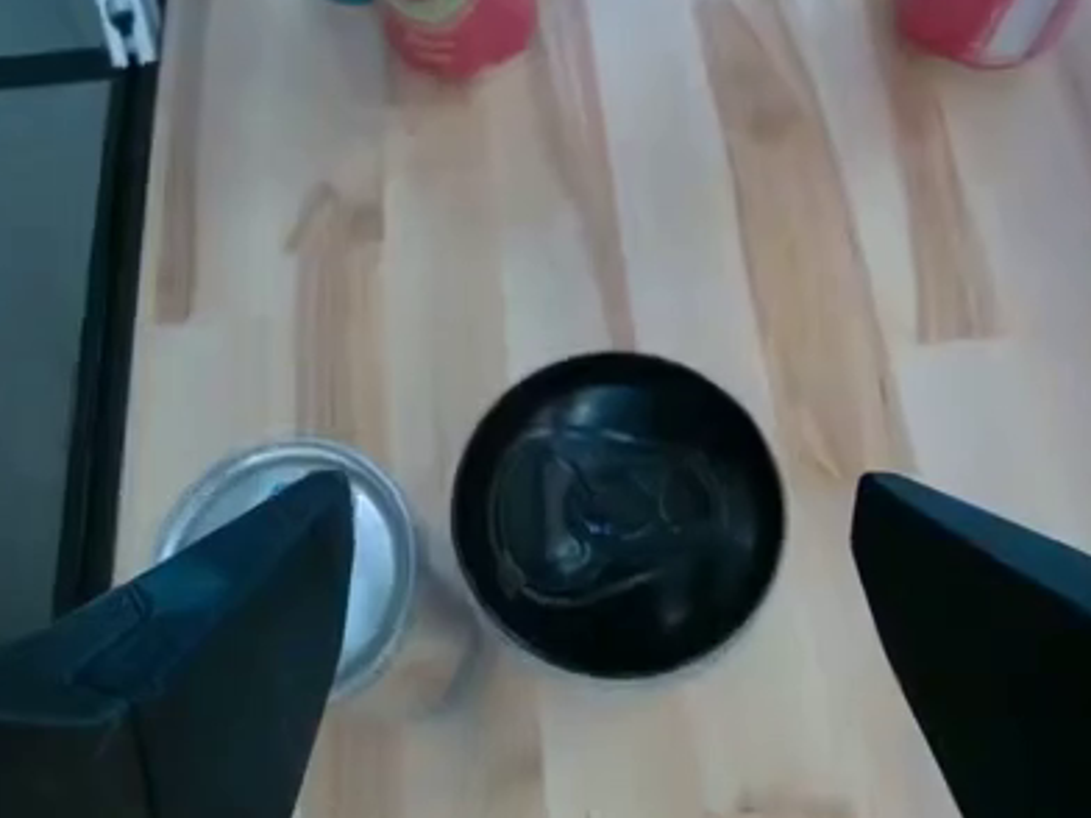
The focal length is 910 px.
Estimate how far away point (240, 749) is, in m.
0.075
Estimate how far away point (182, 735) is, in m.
0.065
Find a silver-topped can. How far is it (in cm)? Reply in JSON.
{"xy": [382, 568], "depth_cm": 17.3}
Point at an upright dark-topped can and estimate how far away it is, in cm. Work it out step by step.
Location: (616, 518)
Endpoints: (452, 516), (780, 516)
Apparent span = 780 - 452 = 328 px
True span ≈ 5.4 cm
Depth = focal length * true span / apparent span = 910 * 5.4 / 328 = 15.0 cm
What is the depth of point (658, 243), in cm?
34.4
